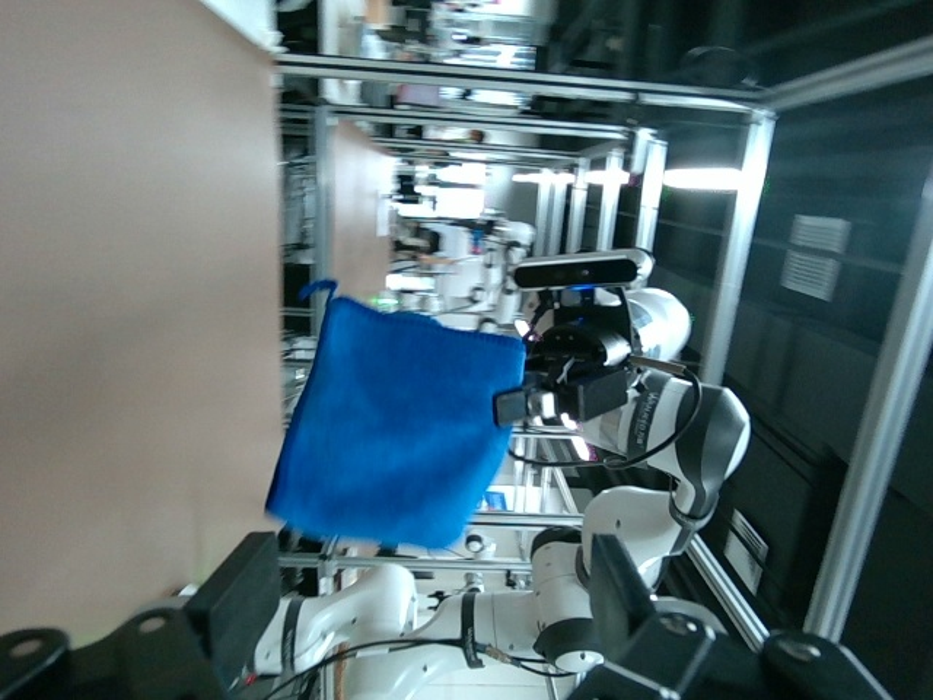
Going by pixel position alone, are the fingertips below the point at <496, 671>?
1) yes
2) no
2
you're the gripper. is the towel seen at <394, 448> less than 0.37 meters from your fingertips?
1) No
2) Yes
2
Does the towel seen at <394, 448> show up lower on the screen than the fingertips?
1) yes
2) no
2
